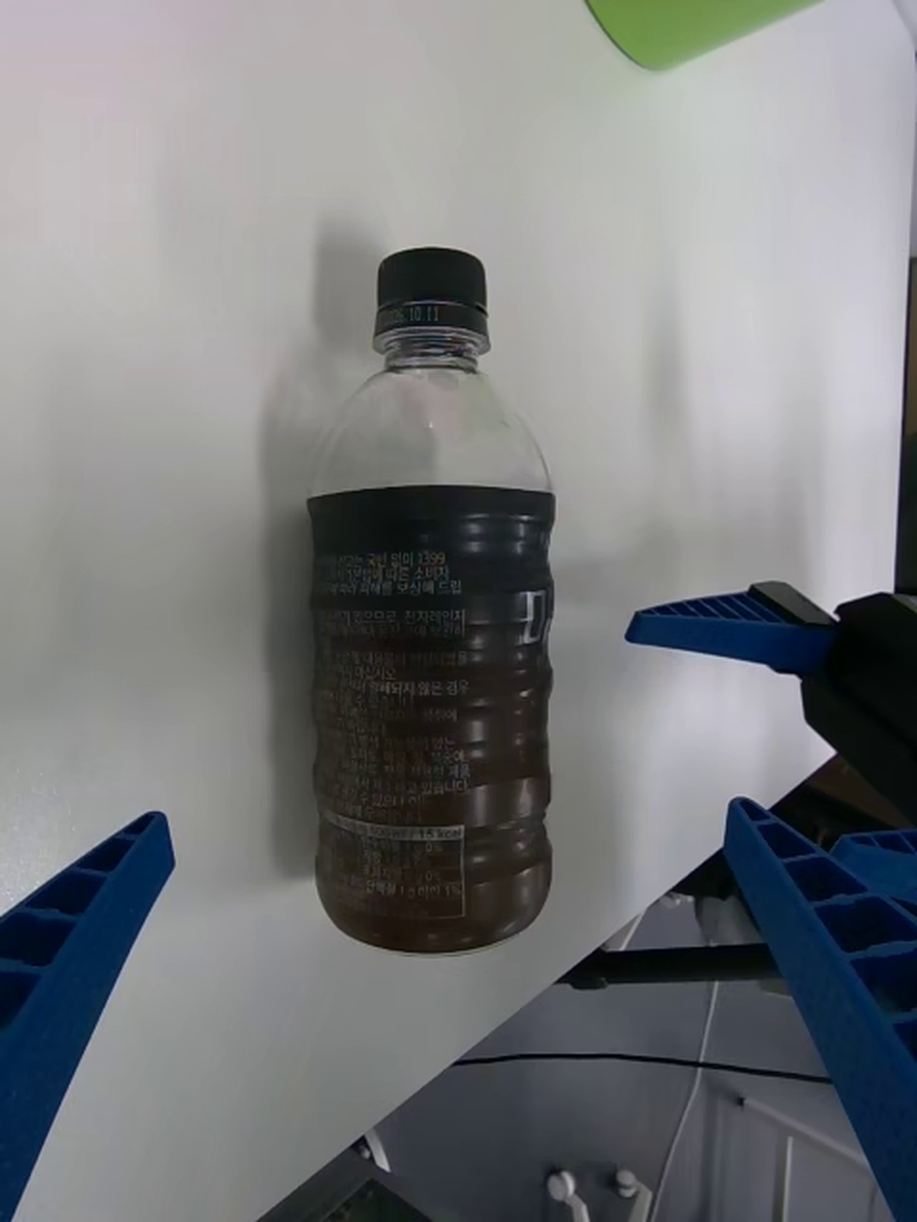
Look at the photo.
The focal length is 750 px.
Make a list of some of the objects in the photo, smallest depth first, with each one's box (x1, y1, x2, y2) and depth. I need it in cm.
dark plastic bottle: [309, 248, 554, 953], 17.9 cm
green cup: [586, 0, 818, 69], 31.0 cm

